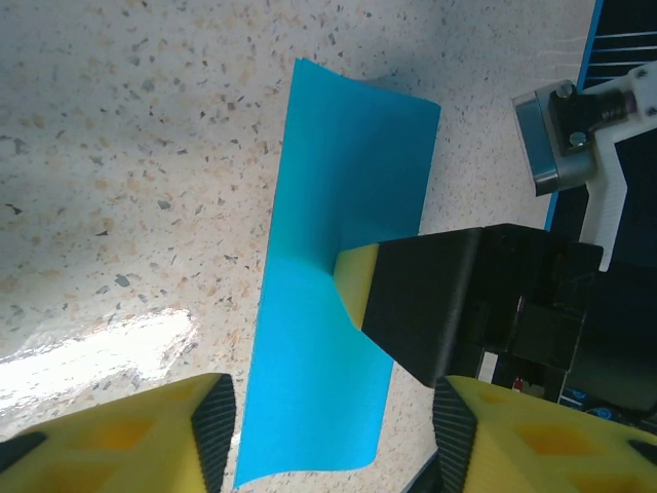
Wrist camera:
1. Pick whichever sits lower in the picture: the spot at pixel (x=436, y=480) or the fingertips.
In the picture, the spot at pixel (x=436, y=480) appears lower than the fingertips.
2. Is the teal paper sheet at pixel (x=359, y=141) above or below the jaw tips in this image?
In the image, the teal paper sheet at pixel (x=359, y=141) is above the jaw tips.
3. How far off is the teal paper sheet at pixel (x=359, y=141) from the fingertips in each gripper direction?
You'd move 11 mm to the right, 31 mm up and 123 mm forward.
